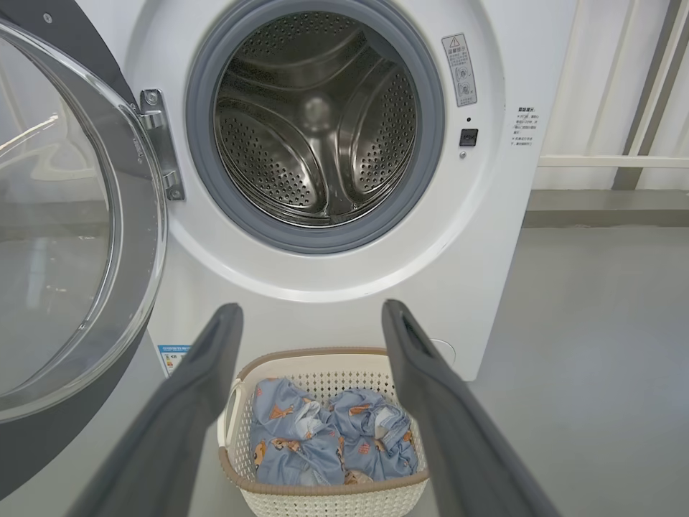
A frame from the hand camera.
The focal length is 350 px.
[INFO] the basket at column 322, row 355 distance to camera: 59.3 cm
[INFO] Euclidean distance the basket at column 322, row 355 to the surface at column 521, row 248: 90.2 cm
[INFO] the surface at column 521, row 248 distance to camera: 121.4 cm
